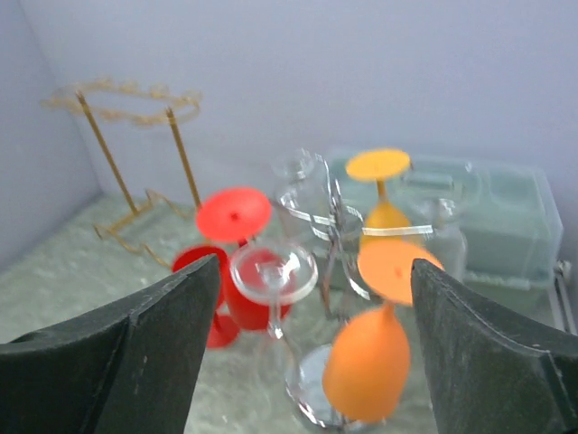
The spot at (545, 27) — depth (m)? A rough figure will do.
roughly 0.55 metres

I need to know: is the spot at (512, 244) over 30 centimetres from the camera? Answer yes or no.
yes

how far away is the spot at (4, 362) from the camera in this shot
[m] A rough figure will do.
roughly 0.06 metres

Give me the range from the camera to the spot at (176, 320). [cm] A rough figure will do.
roughly 11 centimetres

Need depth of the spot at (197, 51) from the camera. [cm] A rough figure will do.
roughly 80 centimetres

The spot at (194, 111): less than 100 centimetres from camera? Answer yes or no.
yes

